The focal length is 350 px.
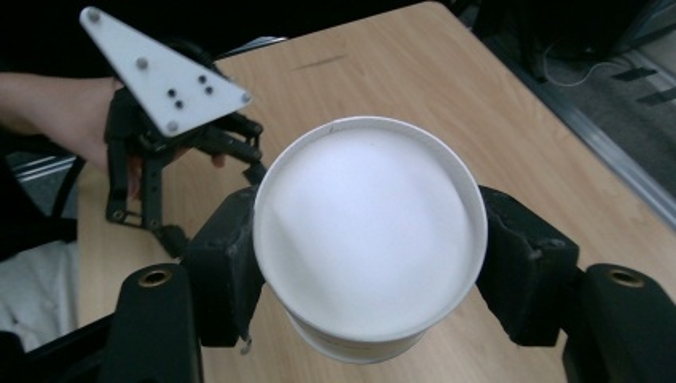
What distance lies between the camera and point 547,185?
0.396 meters

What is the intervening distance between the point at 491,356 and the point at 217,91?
313 mm

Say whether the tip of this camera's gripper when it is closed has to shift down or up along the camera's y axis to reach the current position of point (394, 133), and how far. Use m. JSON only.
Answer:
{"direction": "up", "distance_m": 0.024}

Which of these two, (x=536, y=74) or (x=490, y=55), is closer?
(x=490, y=55)

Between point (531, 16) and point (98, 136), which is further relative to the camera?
point (531, 16)

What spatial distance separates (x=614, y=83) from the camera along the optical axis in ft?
4.598

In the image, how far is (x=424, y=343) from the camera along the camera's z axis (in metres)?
0.316

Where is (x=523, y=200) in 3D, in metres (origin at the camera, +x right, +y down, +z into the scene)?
(0.211, 0.009, 0.388)

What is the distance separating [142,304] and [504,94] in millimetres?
512

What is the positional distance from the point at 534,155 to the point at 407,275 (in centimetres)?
41.3

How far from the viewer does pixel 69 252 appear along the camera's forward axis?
40.0 cm

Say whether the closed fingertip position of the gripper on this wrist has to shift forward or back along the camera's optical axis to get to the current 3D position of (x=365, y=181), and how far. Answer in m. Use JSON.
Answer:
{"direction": "back", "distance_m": 0.025}

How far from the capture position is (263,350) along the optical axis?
318mm

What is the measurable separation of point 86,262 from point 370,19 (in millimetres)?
525

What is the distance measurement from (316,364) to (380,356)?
251mm

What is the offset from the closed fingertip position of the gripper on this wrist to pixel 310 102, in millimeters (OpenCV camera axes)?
(-45, -131, 365)

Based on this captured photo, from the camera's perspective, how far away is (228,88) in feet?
0.702

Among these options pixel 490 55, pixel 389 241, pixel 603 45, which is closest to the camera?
pixel 389 241

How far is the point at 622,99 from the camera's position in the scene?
135.9cm

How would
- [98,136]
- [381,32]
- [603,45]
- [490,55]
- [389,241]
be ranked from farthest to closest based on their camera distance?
[603,45], [381,32], [490,55], [98,136], [389,241]

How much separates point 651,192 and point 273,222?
1508 mm

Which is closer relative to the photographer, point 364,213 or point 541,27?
point 364,213

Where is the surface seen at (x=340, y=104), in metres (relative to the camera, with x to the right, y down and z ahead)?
(0.006, -0.120, 0.473)

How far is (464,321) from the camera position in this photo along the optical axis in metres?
0.325

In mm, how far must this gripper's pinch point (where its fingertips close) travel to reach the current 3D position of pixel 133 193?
208

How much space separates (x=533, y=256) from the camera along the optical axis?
7.0cm

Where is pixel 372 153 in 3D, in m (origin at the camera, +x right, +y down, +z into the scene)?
(0.009, -0.010, 0.089)
